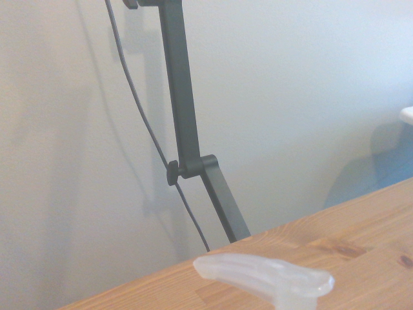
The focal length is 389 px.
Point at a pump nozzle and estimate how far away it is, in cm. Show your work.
Location: (264, 278)
Edge pixels: (193, 264), (323, 295)
Size in pixels = √((323 - 193)² + (295 - 264)²) = 134 px
Real size ≈ 12.1 cm
Distance = focal length · real size / size in pixels = 389 · 12.1 / 134 = 35.1 cm
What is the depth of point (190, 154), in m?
0.540
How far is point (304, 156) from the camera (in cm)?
87.9
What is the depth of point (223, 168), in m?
0.775
